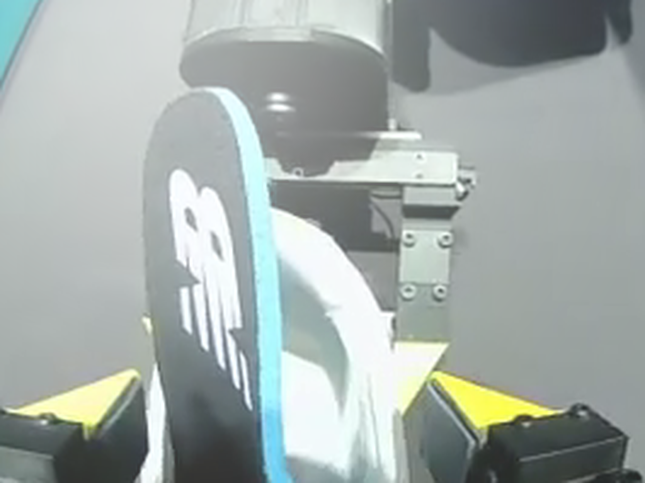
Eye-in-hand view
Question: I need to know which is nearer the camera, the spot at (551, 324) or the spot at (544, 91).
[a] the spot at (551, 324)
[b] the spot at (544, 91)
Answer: [a]

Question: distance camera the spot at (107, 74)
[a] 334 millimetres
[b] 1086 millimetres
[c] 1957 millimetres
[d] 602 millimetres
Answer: [a]

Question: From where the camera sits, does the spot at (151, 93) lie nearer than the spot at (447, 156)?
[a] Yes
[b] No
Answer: [b]

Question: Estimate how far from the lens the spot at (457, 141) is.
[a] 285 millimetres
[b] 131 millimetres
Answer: [a]

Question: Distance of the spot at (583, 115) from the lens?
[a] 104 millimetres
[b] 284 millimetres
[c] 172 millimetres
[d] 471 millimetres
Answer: [b]

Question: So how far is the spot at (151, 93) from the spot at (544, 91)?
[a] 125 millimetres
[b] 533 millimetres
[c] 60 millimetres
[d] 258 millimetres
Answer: [d]

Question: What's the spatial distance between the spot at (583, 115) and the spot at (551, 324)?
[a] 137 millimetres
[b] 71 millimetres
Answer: [a]

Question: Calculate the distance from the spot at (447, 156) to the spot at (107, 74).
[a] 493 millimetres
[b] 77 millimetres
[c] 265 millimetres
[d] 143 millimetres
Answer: [c]

